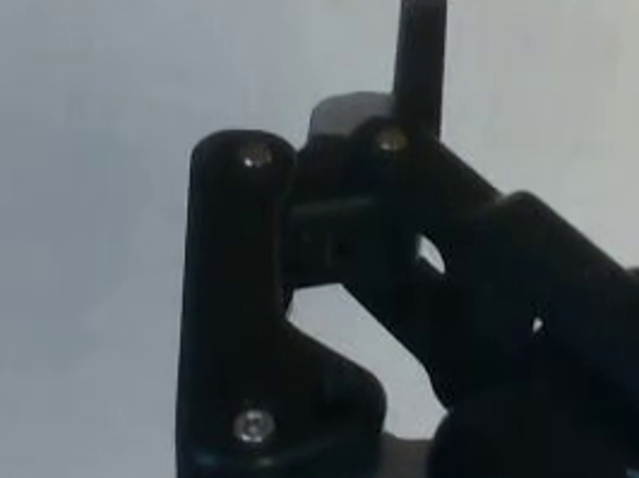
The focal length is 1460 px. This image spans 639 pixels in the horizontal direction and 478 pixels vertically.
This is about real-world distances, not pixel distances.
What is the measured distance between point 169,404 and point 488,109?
0.588 ft

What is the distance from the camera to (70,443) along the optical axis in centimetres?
59.3

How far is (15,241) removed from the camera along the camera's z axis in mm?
546

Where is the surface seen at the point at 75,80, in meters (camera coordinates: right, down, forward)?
(-0.082, -0.054, 0.510)

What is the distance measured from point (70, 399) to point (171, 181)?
0.359 ft

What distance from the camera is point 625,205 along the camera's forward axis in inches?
19.95

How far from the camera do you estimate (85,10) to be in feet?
1.63

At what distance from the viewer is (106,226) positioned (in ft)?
1.77

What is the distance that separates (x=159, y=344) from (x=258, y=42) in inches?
5.23

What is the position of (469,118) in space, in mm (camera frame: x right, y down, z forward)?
(51, -41, 497)

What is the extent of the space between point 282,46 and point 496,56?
71 mm

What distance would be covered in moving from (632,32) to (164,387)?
0.23m

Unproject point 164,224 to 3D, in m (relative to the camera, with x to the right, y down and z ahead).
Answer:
(-0.055, -0.005, 0.535)

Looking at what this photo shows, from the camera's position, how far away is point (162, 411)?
0.58m

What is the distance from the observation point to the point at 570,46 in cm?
47.9

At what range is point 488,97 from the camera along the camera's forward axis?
492mm

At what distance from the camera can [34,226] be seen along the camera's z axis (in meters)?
0.54
